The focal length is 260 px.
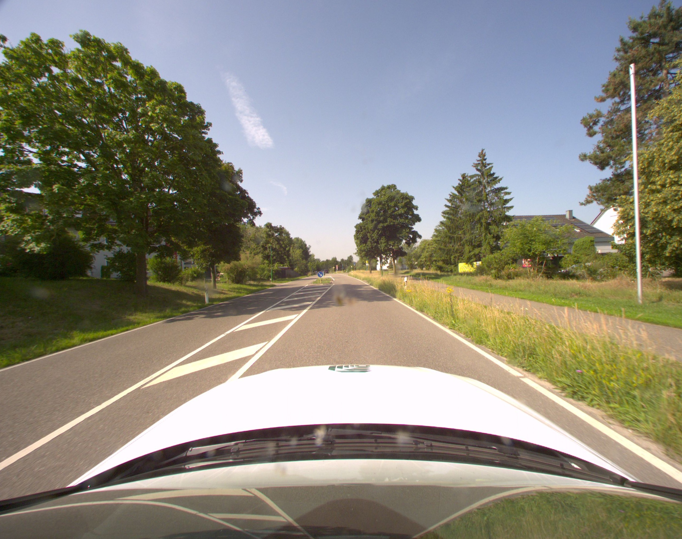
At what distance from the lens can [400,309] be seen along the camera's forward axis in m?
9.86

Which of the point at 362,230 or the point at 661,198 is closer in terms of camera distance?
the point at 661,198

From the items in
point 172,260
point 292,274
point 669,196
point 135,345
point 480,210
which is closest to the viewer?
point 135,345

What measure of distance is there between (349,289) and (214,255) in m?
10.3

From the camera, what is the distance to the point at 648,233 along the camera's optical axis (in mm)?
8836

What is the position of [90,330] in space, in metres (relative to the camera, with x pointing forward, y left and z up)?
(7.60, 7.61, -1.82)

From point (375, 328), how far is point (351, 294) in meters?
8.93

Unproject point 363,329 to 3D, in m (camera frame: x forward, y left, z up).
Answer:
(6.67, -0.47, -1.59)

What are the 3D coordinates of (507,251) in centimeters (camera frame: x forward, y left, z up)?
(1812, -1146, 113)

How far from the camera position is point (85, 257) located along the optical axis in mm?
12191

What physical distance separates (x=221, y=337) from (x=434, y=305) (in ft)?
20.2

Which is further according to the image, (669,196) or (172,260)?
(172,260)

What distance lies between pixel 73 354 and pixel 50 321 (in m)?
3.84

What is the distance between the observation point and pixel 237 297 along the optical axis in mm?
16329

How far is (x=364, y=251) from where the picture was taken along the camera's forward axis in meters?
33.5

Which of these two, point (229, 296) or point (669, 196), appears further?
point (229, 296)

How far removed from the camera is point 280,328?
22.4 feet

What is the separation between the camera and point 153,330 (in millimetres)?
7438

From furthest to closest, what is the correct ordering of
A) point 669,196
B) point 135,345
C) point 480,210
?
point 480,210 → point 669,196 → point 135,345

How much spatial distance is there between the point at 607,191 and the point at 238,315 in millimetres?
22649

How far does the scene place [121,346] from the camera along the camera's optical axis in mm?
5876

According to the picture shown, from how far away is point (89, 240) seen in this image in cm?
1226

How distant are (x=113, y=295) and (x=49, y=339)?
493 centimetres
